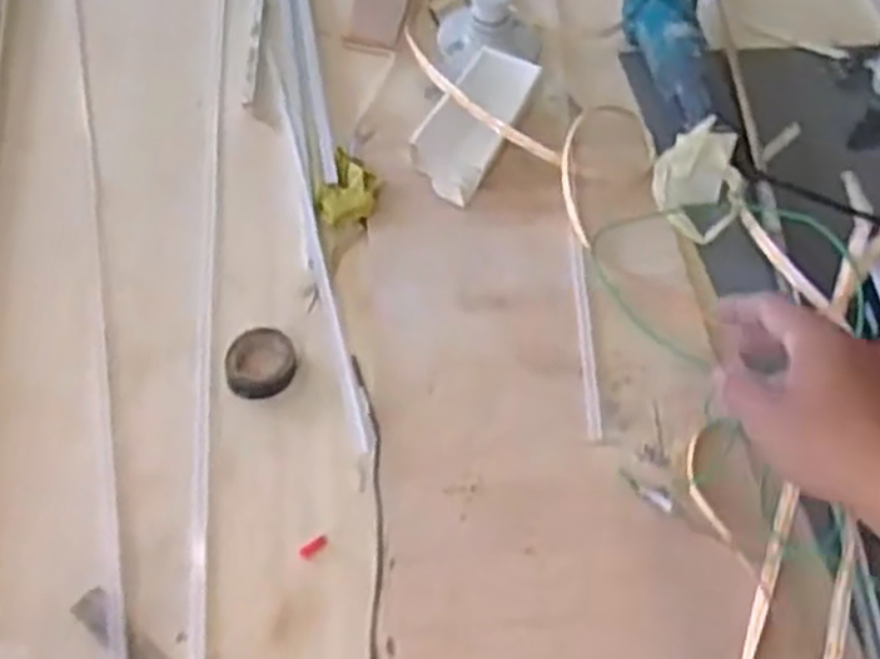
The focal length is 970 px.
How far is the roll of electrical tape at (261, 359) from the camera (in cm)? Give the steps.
Opposite edges: (223, 362), (298, 362)
True span ≈ 5.5 cm
Apparent span = 298 − 223 = 75 px
Depth = focal length × true span ÷ apparent span = 970 × 5.5 ÷ 75 = 71.1 cm
